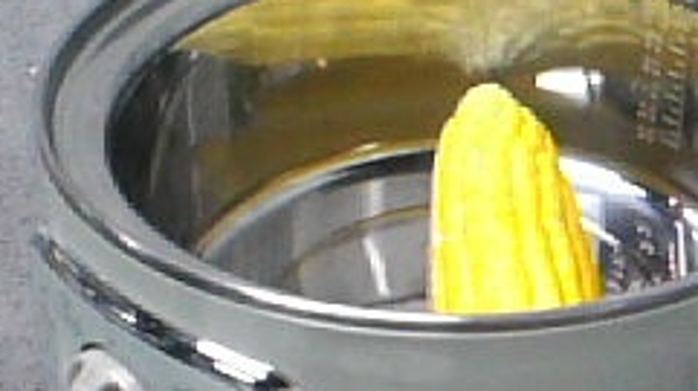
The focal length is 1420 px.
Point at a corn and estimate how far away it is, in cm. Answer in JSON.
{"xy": [511, 250], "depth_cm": 41.2}
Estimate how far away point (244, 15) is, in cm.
46.5
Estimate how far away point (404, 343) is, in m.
0.321
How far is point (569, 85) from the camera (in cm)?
50.2
